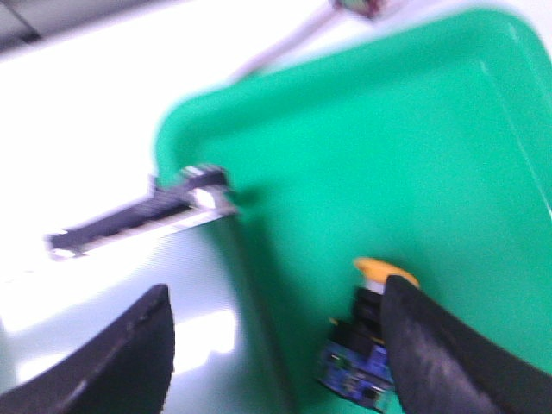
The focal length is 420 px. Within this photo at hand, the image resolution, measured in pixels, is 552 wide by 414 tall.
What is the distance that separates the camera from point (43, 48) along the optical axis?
33.5 cm

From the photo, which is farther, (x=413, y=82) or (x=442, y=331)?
(x=413, y=82)

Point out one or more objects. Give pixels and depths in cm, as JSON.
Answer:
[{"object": "button", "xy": [366, 345], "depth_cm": 24.0}, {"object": "green tray", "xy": [414, 147], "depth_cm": 30.3}]

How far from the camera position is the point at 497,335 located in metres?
0.27

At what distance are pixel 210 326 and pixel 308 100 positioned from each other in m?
0.17

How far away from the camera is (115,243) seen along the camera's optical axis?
0.23 meters

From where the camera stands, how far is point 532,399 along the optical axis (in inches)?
2.40

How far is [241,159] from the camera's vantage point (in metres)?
0.31

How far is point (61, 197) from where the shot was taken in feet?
0.97

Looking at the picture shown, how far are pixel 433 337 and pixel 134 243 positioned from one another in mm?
182

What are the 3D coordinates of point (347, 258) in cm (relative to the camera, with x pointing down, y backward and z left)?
(4.1, -28.7, -4.6)

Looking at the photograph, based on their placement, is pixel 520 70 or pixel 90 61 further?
pixel 90 61

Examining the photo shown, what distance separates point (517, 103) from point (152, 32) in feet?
0.91

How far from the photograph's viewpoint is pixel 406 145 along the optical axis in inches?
11.97

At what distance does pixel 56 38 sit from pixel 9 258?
0.17 meters

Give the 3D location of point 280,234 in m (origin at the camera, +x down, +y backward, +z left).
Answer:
(0.025, -0.294, -0.001)

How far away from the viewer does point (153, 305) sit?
98mm

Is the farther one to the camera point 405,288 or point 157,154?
point 157,154
